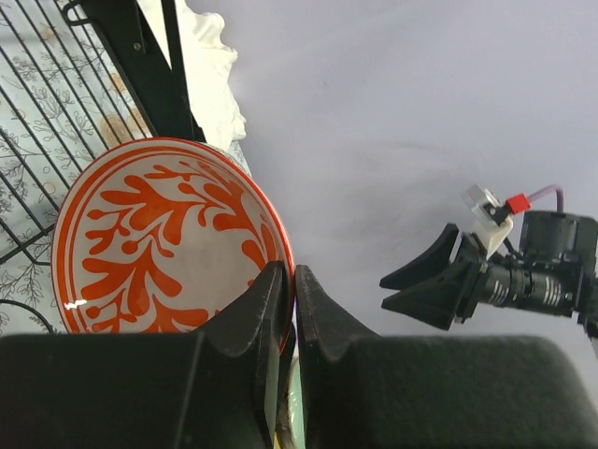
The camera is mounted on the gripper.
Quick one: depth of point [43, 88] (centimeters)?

27.7 cm

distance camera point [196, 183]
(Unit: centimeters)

16.1 cm

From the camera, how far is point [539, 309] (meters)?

0.418 m

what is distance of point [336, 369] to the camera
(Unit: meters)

0.043 m

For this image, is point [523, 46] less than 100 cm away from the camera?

Yes

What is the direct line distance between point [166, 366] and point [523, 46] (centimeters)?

60.8 cm

